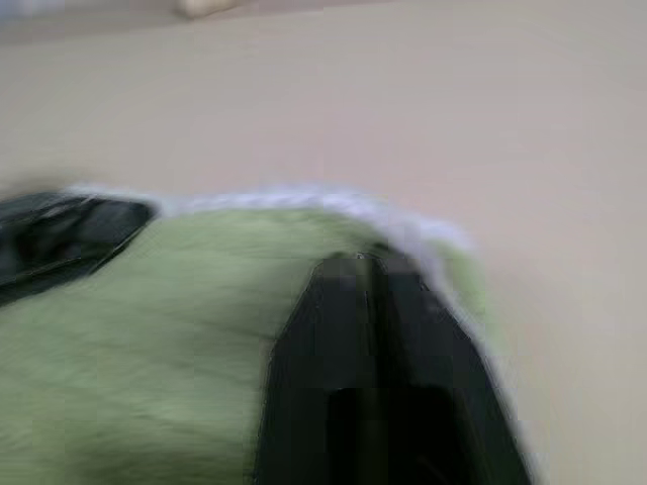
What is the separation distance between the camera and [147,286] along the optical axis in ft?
0.363

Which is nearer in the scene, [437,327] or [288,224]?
[437,327]

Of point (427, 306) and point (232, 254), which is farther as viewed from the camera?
point (232, 254)

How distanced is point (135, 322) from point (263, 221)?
0.143ft

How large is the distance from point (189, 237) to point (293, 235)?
0.035 m

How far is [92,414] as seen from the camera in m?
0.083

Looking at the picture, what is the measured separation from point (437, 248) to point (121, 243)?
0.314 ft

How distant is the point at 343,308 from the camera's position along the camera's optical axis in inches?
2.64

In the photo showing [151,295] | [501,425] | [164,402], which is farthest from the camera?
[151,295]

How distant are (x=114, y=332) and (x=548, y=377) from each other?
10.3cm

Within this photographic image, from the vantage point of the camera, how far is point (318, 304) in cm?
6.9

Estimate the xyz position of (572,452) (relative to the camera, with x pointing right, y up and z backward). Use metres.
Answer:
(0.051, -0.042, -0.079)

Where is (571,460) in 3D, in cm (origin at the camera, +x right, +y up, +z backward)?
(5.0, -4.3, -7.8)

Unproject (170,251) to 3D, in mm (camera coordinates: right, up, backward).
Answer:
(-45, -2, -120)

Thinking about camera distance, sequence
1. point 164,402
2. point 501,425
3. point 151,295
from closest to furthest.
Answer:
point 501,425 → point 164,402 → point 151,295

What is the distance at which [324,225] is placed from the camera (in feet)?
0.365

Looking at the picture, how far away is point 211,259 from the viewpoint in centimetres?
11.3

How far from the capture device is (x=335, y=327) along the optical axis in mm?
64

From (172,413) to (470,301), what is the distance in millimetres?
71

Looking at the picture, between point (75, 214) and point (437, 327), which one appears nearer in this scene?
point (437, 327)

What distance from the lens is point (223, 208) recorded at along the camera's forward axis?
0.127 meters

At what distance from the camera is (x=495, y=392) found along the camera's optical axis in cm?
6.1
